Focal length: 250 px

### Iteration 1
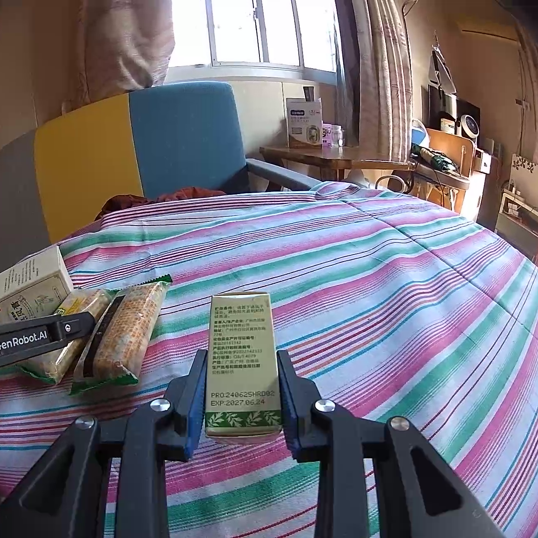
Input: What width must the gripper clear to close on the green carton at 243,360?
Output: A gripper closing on the green carton at 243,360 needs an opening of about 2.9 cm.

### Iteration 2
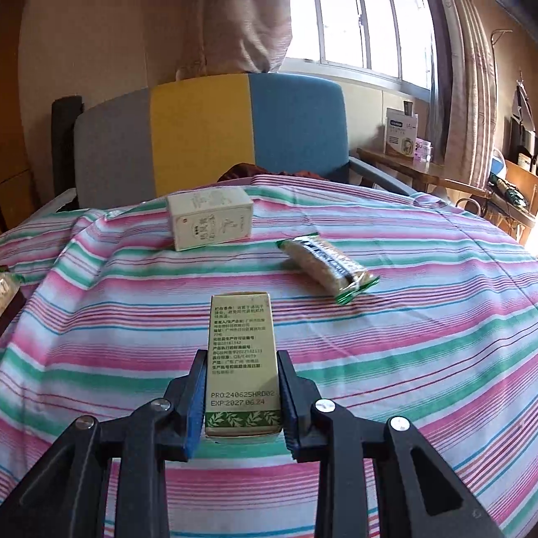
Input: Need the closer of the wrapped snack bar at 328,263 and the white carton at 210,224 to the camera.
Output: Checking the wrapped snack bar at 328,263 against the white carton at 210,224, the one with less depth is the wrapped snack bar.
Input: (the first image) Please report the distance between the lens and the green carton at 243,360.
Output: Along the camera's viewing axis, the green carton at 243,360 is 10.5 cm out.
